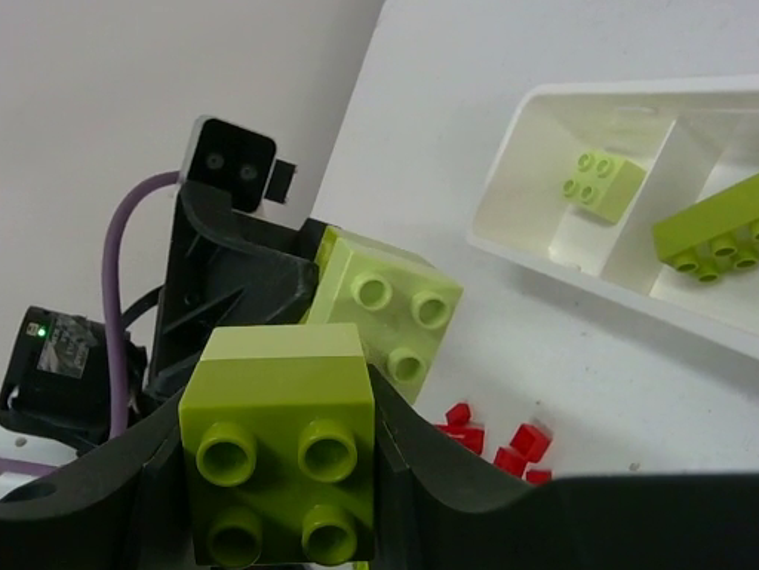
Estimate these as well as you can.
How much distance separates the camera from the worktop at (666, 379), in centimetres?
27.9 cm
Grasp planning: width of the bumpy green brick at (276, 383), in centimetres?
3.1 cm
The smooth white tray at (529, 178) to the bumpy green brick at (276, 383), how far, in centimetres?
29.6 cm
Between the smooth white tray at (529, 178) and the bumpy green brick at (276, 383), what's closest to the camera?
the bumpy green brick
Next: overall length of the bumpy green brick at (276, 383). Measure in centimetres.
4.7 cm
